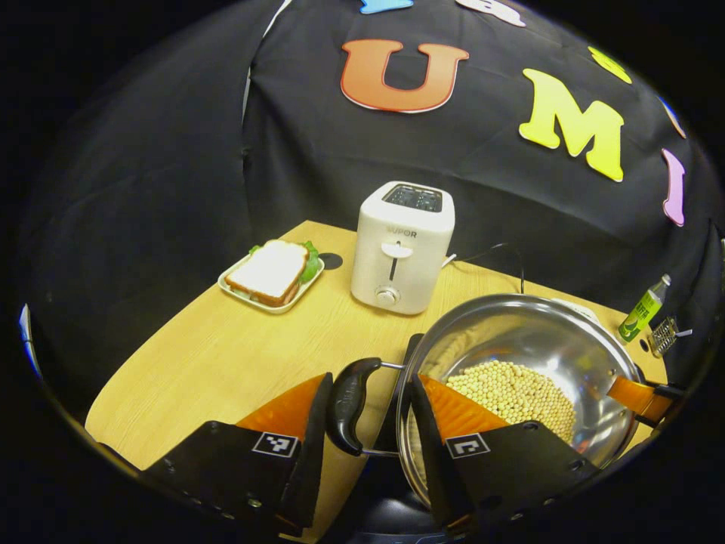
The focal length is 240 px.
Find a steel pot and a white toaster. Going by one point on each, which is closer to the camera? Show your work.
Steel pot: pixel (540, 341), depth ≈ 22.2 cm
White toaster: pixel (401, 245), depth ≈ 27.5 cm
Comparison: 22.2 < 27.5
Closer: steel pot
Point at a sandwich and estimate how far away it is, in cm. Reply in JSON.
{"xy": [269, 270], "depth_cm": 32.5}
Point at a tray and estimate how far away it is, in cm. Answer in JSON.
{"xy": [247, 300], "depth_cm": 29.9}
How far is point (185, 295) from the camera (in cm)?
53.9
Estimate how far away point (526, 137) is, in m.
0.41
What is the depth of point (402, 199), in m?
0.32
